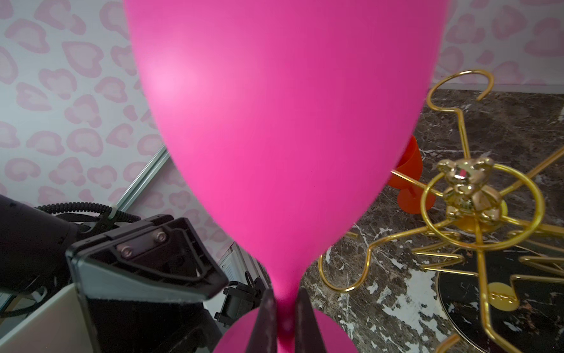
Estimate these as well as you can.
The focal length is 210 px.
Estimate depth: the point at (122,134). Report lengths in cm. Digits only.
58.0
Is a gold rack visible? Return a boolean.
true
